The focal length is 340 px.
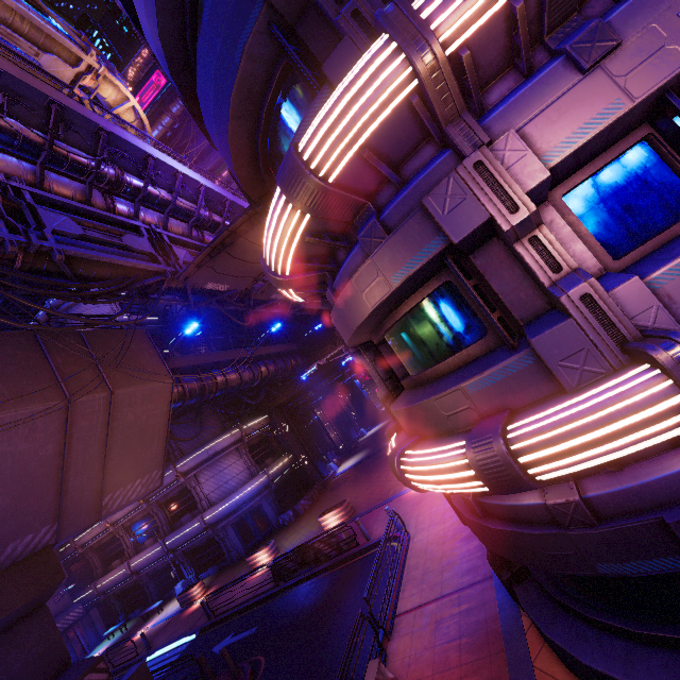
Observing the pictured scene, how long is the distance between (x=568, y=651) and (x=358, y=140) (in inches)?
336

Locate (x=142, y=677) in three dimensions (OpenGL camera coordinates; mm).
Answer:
(-6155, -10534, -10617)

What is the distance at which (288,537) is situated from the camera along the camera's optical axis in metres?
24.7

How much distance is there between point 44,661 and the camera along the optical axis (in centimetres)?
983

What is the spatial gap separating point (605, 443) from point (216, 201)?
19426 mm

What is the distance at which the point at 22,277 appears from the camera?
926 cm

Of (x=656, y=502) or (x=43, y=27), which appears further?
(x=43, y=27)

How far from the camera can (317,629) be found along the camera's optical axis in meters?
12.2

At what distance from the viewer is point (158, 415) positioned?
14484mm

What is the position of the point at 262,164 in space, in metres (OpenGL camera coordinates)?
(-1.73, 3.95, -7.64)

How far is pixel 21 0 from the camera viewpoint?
1264cm

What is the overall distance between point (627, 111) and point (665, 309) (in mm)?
2317

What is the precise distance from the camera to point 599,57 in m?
3.87

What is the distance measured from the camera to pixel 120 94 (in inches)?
653

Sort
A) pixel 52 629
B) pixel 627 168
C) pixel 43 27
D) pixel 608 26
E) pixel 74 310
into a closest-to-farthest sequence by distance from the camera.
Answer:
pixel 608 26 < pixel 627 168 < pixel 52 629 < pixel 43 27 < pixel 74 310

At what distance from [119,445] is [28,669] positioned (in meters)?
6.23

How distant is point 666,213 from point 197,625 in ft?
87.1

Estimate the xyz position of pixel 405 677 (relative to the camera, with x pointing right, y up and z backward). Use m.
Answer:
(1.52, -7.83, -7.89)

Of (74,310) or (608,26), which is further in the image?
(74,310)

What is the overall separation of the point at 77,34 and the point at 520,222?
833 inches

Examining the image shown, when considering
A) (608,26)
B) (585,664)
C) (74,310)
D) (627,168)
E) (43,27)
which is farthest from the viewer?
(74,310)

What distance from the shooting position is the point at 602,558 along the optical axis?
4367 millimetres

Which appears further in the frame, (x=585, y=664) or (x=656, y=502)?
(x=585, y=664)
